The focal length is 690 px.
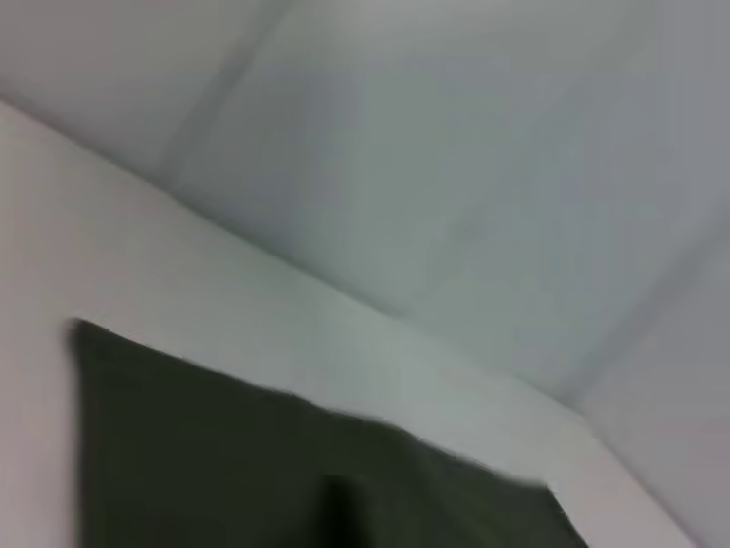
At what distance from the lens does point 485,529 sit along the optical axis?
0.57m

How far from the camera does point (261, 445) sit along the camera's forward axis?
0.47 meters

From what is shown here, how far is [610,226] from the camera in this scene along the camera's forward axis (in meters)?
0.98

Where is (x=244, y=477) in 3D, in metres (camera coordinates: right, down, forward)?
(-0.068, 0.122, 0.424)

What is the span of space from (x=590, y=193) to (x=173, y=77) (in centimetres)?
55.7

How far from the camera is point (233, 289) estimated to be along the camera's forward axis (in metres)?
0.68

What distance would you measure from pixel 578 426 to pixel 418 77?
23.74 inches

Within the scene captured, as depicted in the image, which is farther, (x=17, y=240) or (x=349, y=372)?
(x=349, y=372)

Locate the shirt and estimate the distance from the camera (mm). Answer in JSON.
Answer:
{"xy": [228, 457], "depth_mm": 431}

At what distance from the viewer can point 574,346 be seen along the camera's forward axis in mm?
1064

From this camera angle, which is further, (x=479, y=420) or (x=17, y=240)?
(x=479, y=420)

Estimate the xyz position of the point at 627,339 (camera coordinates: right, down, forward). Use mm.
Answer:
(417, 96, 1081)

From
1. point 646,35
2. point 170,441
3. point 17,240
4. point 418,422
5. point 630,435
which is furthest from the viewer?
point 630,435

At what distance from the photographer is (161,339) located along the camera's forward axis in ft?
1.66

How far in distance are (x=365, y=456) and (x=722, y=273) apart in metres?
0.73

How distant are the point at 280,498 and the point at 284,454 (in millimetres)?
48

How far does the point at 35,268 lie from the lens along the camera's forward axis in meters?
0.48

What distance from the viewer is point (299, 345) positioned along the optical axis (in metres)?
0.66
